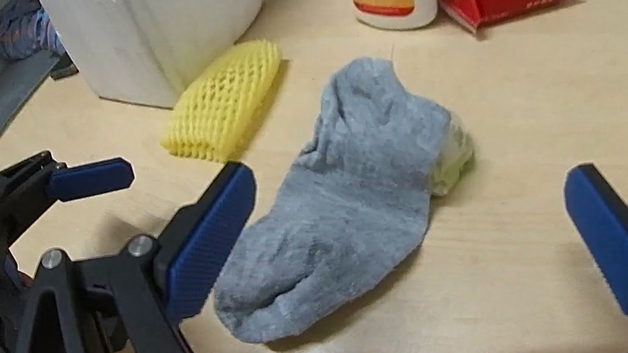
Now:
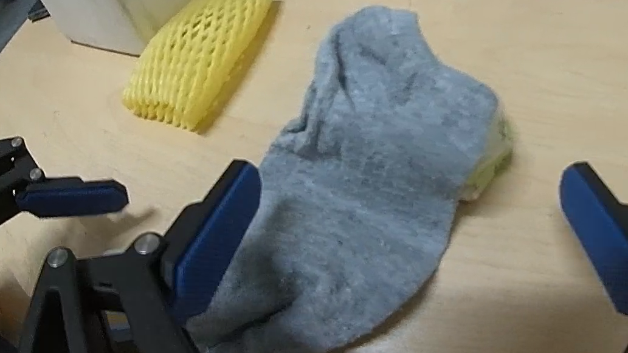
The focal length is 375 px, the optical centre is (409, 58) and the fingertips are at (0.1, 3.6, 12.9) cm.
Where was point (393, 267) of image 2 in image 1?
[387, 239]
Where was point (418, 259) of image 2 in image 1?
[406, 235]
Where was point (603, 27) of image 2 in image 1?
[553, 58]
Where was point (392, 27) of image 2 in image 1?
[374, 71]
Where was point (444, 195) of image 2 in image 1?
[419, 187]
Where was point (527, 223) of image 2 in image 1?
[489, 210]
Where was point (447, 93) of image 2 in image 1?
[413, 112]
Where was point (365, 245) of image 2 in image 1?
[366, 224]
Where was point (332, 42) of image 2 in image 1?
[332, 86]
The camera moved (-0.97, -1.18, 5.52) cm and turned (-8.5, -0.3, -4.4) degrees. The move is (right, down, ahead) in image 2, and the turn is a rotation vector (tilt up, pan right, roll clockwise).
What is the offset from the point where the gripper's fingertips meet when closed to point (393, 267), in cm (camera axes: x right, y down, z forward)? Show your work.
Match in image 1: (387, 239)
Lens distortion: noticeable, but triangulation still works here
Corrected for the turn = (387, 239) rotated by (8.5, 0.3, 4.4) degrees = (379, 173)
Disparity in y = 173 − 267 = -94 px
Pixels from centre = 173 − 58 = 115 px
Depth = (focal length × move down − pixels from centre × move ahead) / disparity = (375 × (-1.18) − 115 × 5.52) / (-94) = (-442.5 − 634.8) / (-94) = -1077.3 / (-94) = 11.5 cm
Right of the camera ≈ -0.6 cm
Down from the camera ≈ 7.2 cm
From the fingertips = (right, down, depth) − fingertips = (-0.6, 7.2, 11.5) − (0.1, 3.6, 12.9) = (-0.7, 3.6, -1.4) cm
Between the fingers? no
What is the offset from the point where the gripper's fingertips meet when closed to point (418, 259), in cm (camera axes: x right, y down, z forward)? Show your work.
Match in image 1: (406, 235)
Lens distortion: noticeable, but triangulation still works here
Corrected for the turn = (406, 235) rotated by (8.5, 0.3, 4.4) degrees = (397, 170)
Disparity in y = 170 − 259 = -89 px
Pixels from centre = 170 − 58 = 112 px
Depth = (focal length × move down − pixels from centre × move ahead) / disparity = (375 × (-1.18) − 112 × 5.52) / (-89) = (-442.5 − 618.24) / (-89) = -1060.74 / (-89) = 11.9 cm
Right of the camera ≈ 0.3 cm
Down from the camera ≈ 7.1 cm
From the fingertips = (right, down, depth) − fingertips = (0.3, 7.1, 11.9) − (0.1, 3.6, 12.9) = (0.2, 3.5, -1.0) cm
Between the fingers? no
